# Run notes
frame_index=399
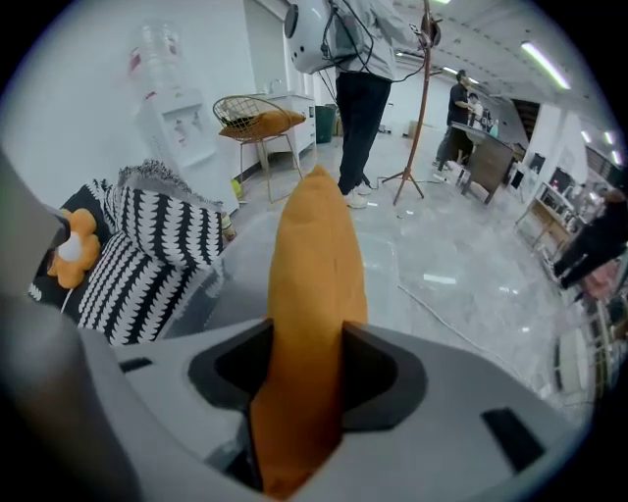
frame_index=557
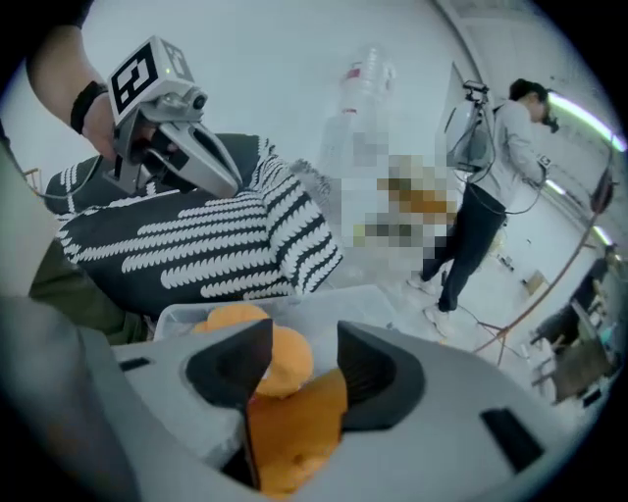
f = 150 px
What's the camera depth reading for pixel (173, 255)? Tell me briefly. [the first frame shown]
About 10.8 inches from the camera.
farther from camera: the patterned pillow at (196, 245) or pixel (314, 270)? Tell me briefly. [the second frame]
It's pixel (314, 270).
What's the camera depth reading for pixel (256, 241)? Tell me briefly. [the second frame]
That's 15.0 inches.
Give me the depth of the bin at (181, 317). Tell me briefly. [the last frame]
11.2 inches or so.
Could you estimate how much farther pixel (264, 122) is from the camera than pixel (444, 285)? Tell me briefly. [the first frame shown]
Pixel (264, 122) sits 3.8 inches further back.
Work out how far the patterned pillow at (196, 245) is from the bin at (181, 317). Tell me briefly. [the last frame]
My estimate is 7.3 inches.
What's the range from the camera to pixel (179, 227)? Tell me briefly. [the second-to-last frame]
Pixel (179, 227) sits about 11.6 inches away.
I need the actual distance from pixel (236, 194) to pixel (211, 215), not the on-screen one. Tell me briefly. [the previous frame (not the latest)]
approx 34.7 inches
